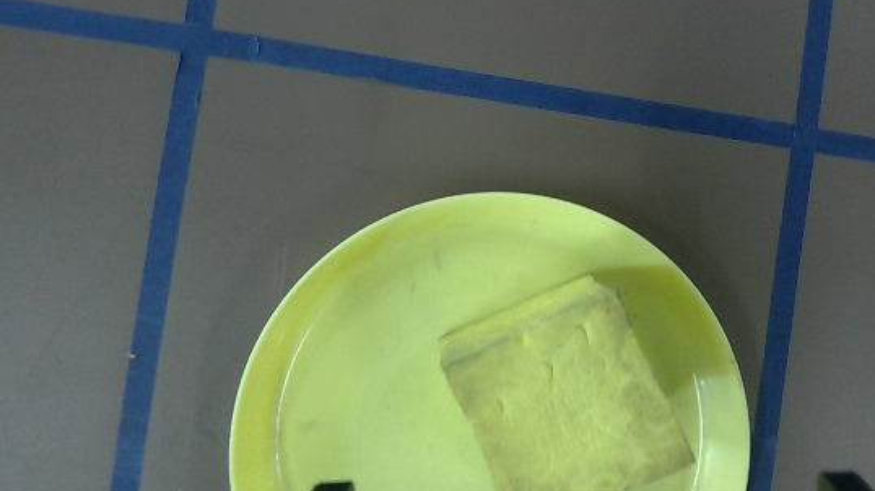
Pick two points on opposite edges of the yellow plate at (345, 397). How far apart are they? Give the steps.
Real span ≈ 18.3 cm
Opposite edges: (236, 399), (744, 399)
Span in pixels = 744 − 236 = 508 px
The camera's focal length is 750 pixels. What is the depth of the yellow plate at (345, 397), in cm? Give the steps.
Distance from the camera = focal length × real span / span in pixels = 750 × 18.3 / 508 = 27.0 cm
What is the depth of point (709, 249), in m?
0.296
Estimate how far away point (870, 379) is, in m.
0.303
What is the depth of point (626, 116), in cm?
29.3
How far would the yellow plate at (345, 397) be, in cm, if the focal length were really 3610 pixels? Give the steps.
Distance from the camera = focal length × real span / span in pixels = 3610 × 18.3 / 508 = 130.0 cm
